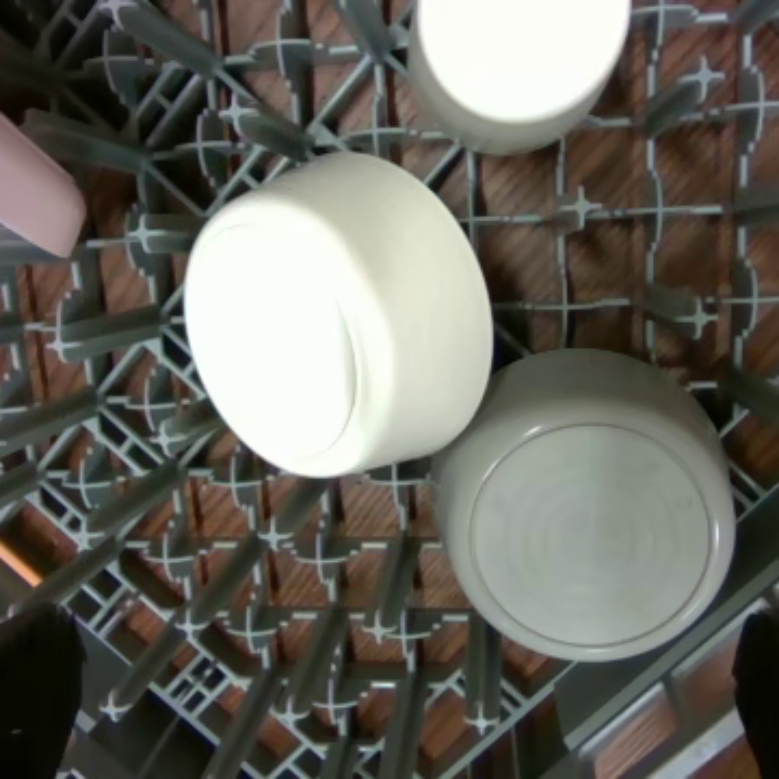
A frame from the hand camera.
How far does the cup at (520,63) sit from the gripper fingertips?
Distance from the claw tips to the cup at (520,63) is estimated at 16 cm.
